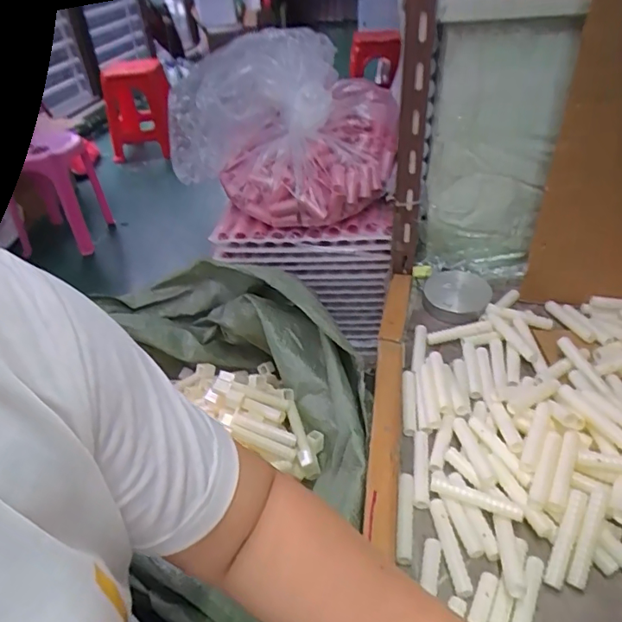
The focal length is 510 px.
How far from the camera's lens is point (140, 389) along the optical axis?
0.895ft

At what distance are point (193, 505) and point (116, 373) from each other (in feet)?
0.330

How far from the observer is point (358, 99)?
838mm

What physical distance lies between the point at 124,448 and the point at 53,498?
4.5cm

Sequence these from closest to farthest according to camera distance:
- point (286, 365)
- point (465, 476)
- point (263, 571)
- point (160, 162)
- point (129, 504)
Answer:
point (129, 504)
point (263, 571)
point (465, 476)
point (286, 365)
point (160, 162)

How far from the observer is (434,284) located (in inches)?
27.89

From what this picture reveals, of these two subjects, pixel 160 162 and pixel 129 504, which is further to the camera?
pixel 160 162

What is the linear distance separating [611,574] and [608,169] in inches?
18.17

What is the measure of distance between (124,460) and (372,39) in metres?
2.431

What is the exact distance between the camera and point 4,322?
21.4cm

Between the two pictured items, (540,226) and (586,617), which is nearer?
(586,617)

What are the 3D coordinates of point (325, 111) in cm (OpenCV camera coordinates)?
(2.2, -31.0, 78.8)

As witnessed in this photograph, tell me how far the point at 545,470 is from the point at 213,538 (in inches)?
11.97

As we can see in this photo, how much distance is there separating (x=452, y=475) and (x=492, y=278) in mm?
365

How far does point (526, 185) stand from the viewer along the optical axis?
677 mm

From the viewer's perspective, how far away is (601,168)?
62.6 centimetres

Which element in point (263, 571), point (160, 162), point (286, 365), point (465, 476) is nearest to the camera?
point (263, 571)

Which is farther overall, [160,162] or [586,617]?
[160,162]

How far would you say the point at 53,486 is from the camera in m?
0.222

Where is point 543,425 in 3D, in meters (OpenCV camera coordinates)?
(0.226, 0.111, 0.493)

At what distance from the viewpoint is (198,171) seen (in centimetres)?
87.2

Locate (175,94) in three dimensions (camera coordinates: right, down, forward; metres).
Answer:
(-0.245, -0.393, 0.922)

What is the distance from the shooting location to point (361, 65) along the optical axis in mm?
2650
